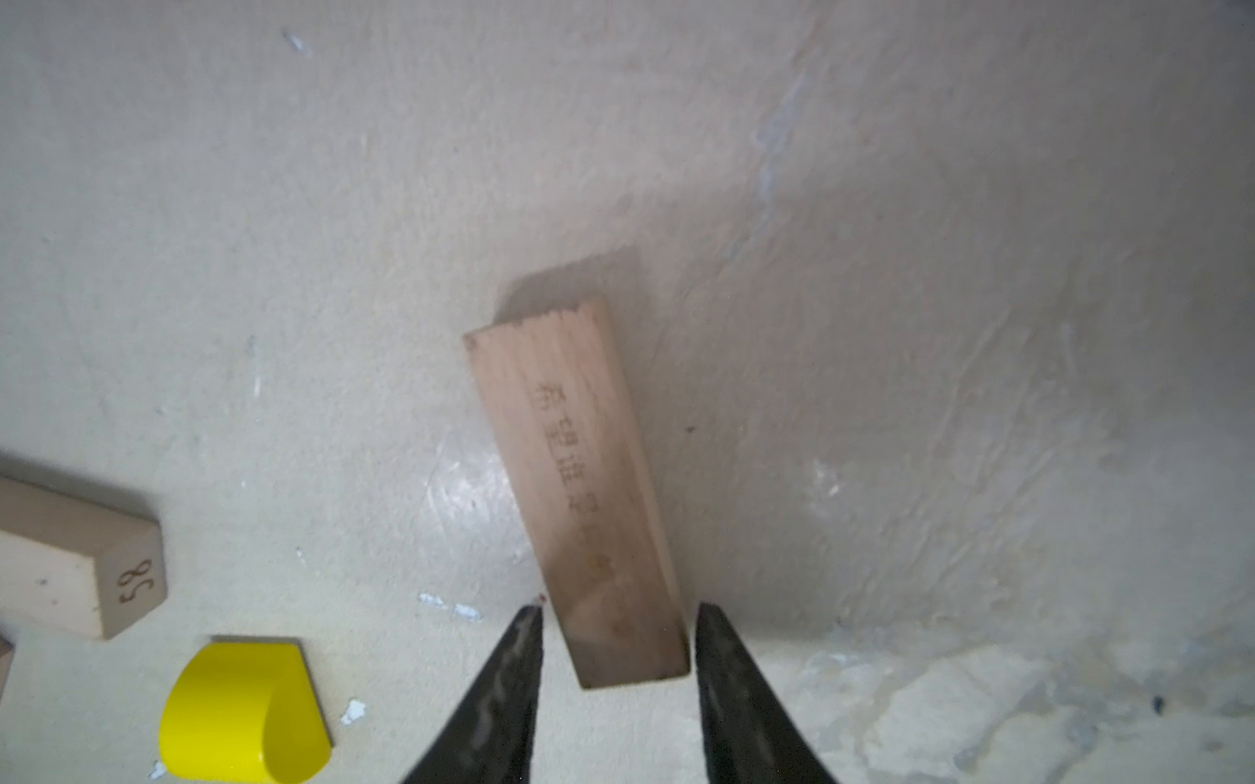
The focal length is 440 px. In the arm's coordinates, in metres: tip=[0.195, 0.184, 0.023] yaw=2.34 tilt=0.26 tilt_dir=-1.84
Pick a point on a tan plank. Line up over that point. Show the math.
Tan plank: at (106, 540)
Spot straight below the gripper: (615, 638)
Gap right in the image ≈ -0.123 m
Gap up in the image ≈ 0.012 m
Image right, in the arm's axes = (cos(yaw), sin(yaw)) = (cos(2.34), sin(2.34)) = (-0.696, 0.718)
Image up, in the arm's axes = (-sin(yaw), cos(yaw)) = (-0.718, -0.696)
Move = gap right × image right + gap up × image up = -0.123 × (-0.696, 0.718) + 0.012 × (-0.718, -0.696) = (0.077, -0.097) m
Goal = tip + move = (0.195, 0.184) + (0.077, -0.097) = (0.272, 0.087) m
Length of the move = √(0.077² + (-0.097)²) = 0.124 m
Already lined up (within 0.02 m)? 0.124 ≥ 0.02, so no
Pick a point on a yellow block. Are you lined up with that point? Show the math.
Yellow block: at (242, 720)
Spot straight below the gripper: (615, 638)
Gap right in the image ≈ -0.094 m
Gap up in the image ≈ -0.031 m
Image right, in the arm's axes = (cos(yaw), sin(yaw)) = (cos(2.34), sin(2.34)) = (-0.696, 0.718)
Image up, in the arm's axes = (-sin(yaw), cos(yaw)) = (-0.718, -0.696)
Move = gap right × image right + gap up × image up = -0.094 × (-0.696, 0.718) + (-0.031) × (-0.718, -0.696) = (0.088, -0.046) m
Goal = tip + move = (0.195, 0.184) + (0.088, -0.046) = (0.283, 0.138) m
Length of the move = √(0.088² + (-0.046)²) = 0.099 m
Lined up (within 0.02 m)? 0.099 ≥ 0.02, so no
